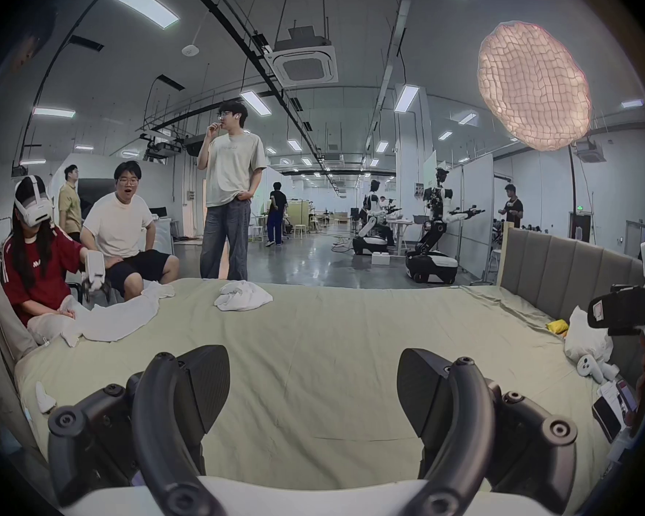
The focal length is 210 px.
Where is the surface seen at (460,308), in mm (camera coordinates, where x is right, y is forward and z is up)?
(576, 724, -209)

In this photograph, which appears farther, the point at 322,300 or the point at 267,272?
the point at 267,272

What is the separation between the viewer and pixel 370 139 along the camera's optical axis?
6458mm

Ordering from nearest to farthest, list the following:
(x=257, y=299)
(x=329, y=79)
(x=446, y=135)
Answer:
(x=257, y=299), (x=329, y=79), (x=446, y=135)

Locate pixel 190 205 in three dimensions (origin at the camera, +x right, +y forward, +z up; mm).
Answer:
(-4682, 6268, 1876)

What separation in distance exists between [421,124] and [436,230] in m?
4.60

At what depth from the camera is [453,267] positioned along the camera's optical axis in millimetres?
2336

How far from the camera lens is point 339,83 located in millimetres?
4669

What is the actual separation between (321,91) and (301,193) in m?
3.58

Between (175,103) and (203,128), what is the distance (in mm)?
1352

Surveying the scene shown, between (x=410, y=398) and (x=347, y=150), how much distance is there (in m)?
8.45

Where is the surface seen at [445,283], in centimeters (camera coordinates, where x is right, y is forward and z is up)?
(161.1, 240.2, -33.0)

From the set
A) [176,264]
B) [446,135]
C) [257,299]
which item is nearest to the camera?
[257,299]

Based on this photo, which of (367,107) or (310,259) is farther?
(367,107)

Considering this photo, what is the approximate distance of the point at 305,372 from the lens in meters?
0.44

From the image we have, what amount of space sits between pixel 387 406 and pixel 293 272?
2740mm

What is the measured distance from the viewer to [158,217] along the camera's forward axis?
6.392ft

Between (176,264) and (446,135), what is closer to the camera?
(176,264)

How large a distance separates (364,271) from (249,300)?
8.062 ft

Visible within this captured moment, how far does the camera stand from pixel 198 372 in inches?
2.72

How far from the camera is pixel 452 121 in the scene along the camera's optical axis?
4956mm

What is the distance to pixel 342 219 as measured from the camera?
21.982 ft

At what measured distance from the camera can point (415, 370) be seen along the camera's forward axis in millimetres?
86
